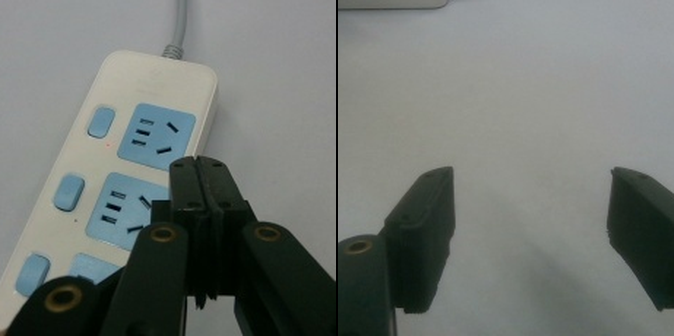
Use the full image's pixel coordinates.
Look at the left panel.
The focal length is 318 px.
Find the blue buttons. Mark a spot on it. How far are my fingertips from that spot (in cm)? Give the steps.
Where the fingertips would meet: at (196, 181), depth ≈ 11.4 cm
Blue buttons: at (67, 190), depth ≈ 16.0 cm
Forward = object depth - fingertip depth = 16.0 - 11.4 = 4.6 cm
Right of the fingertips ≈ -6.1 cm
Down from the fingertips ≈ 0.8 cm
Straight-line distance = √(forward² + right² + down²) = √(4.6² + (-6.1)² + 0.8²) = 7.7 cm
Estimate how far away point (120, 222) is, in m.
0.153
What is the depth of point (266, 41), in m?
0.218
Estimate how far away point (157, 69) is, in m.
0.183
